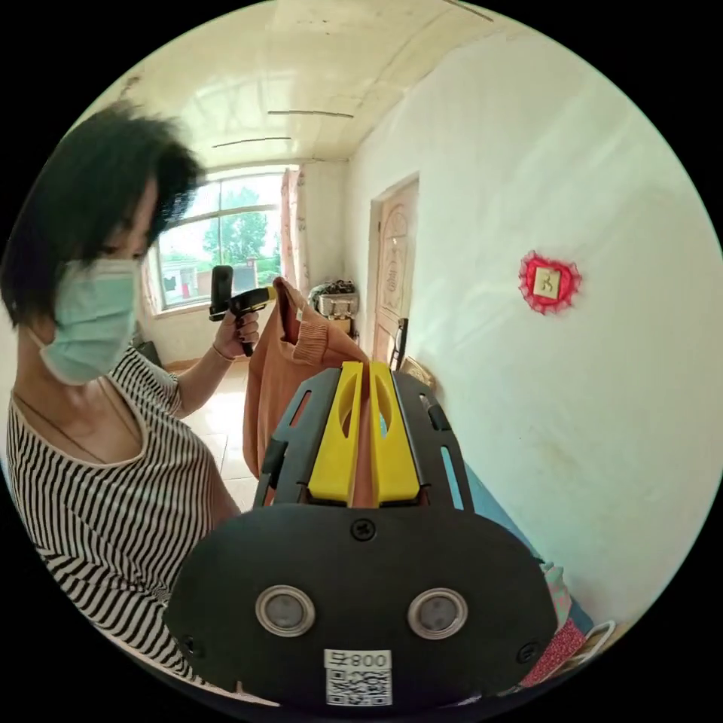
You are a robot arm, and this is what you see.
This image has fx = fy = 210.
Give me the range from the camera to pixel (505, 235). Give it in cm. 82.9
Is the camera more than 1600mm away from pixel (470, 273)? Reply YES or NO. NO
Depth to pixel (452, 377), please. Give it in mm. 1457
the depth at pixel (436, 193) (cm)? 120.3
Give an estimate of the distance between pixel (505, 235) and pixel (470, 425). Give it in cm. 120.6
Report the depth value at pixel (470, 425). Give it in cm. 131.6
